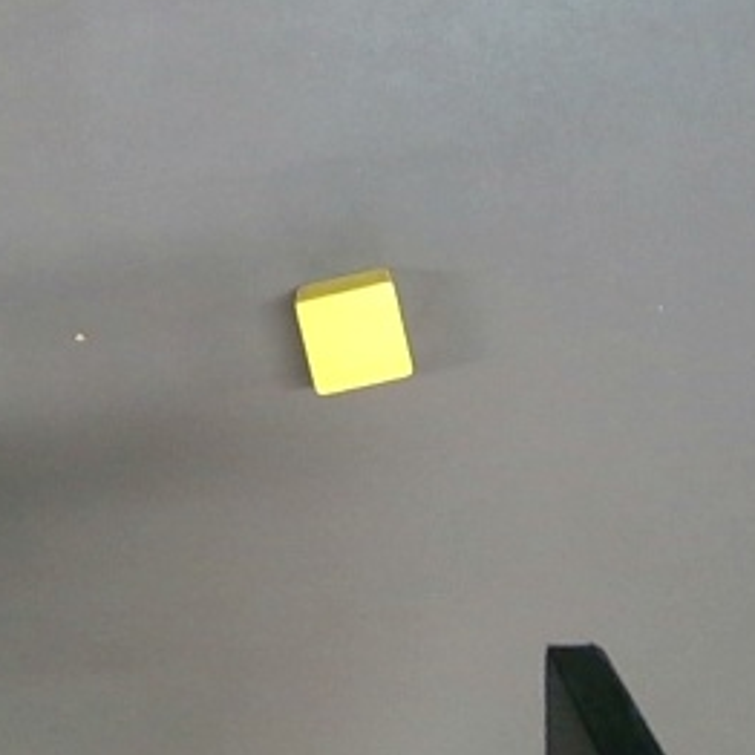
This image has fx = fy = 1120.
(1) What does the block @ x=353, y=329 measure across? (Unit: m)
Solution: 0.049 m.
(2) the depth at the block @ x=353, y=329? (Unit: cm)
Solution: 55.6 cm.
